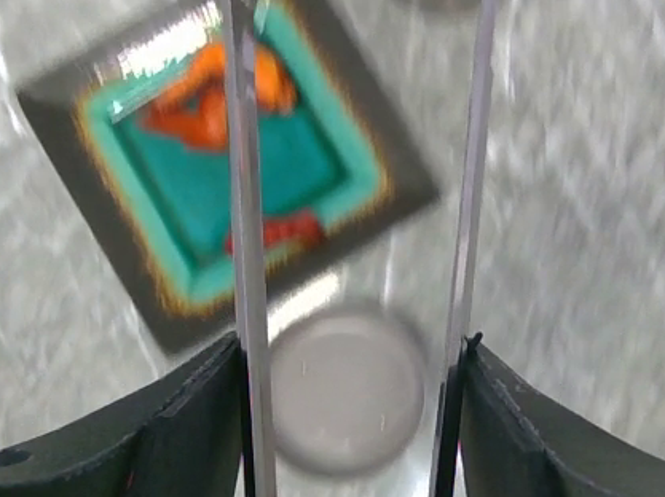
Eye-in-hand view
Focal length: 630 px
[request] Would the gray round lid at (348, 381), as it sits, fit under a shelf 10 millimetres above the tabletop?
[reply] No.
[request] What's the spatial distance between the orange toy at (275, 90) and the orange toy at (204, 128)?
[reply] About 53 millimetres.
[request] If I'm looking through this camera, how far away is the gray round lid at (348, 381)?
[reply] About 412 millimetres.
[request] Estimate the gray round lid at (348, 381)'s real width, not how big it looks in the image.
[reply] About 99 millimetres.
